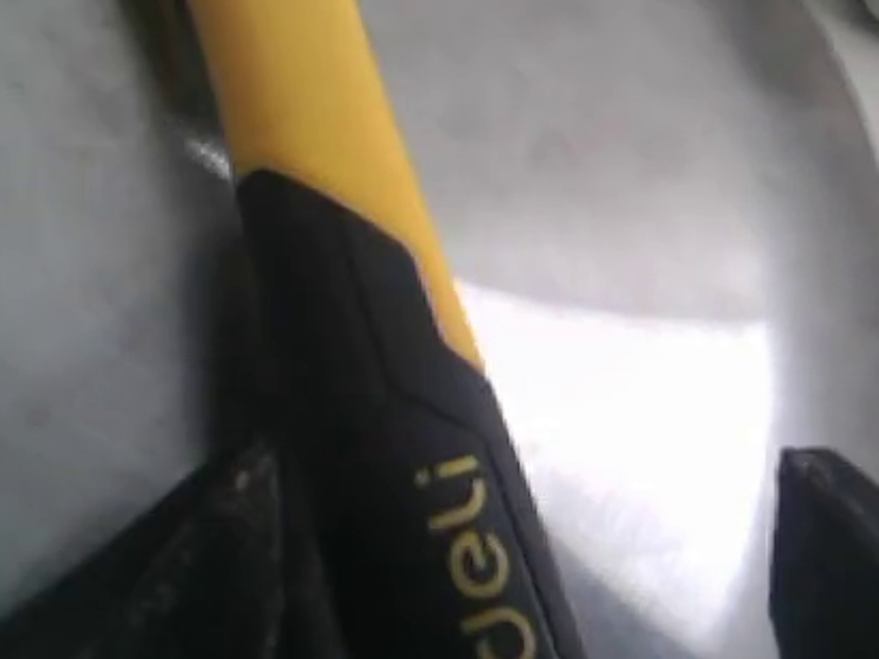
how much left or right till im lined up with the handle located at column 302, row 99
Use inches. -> left by 1.3 inches
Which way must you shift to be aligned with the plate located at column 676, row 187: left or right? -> right
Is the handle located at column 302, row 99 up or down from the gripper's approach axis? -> up
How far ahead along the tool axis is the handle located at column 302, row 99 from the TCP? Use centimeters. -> 4.1 centimeters
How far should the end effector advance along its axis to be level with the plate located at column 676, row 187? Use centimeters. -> 9.9 centimeters
